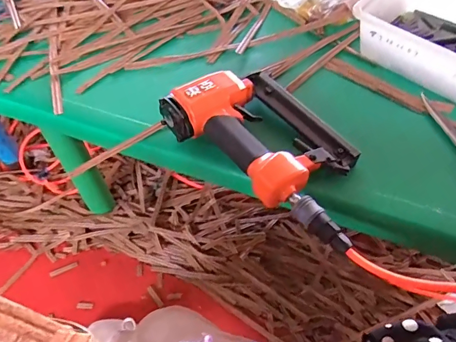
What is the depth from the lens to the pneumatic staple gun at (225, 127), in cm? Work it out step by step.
Edge pixels: (159, 100), (359, 154)
Real size parallel to the image plane: about 25.6 cm
Size in the image = sqrt((359 - 159)^2 + (154 - 100)^2) = 207 px
Focal length: about 400 px
Depth = focal length * real size / size in the image = 400 * 25.6 / 207 = 49.5 cm
